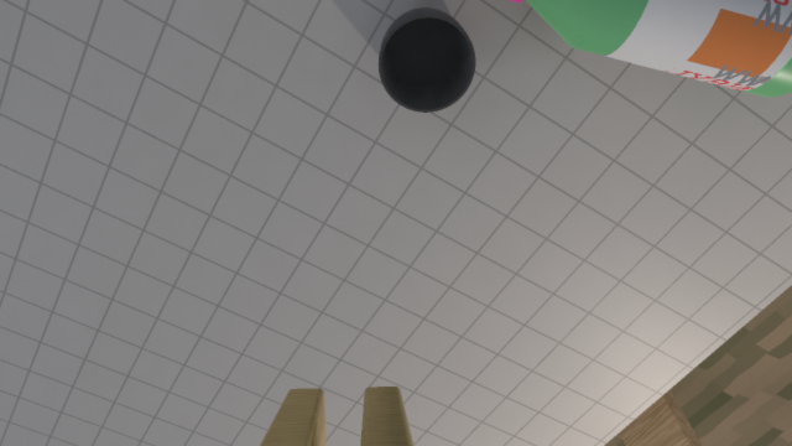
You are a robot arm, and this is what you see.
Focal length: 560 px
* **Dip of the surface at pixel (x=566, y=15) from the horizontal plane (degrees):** 48
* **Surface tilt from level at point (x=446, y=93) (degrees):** 87
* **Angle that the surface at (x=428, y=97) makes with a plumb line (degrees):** 4
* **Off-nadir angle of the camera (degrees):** 30
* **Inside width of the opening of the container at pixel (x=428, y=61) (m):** 0.044
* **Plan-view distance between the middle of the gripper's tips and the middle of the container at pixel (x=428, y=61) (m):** 0.046
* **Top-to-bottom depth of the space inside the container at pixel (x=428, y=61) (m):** 0.033
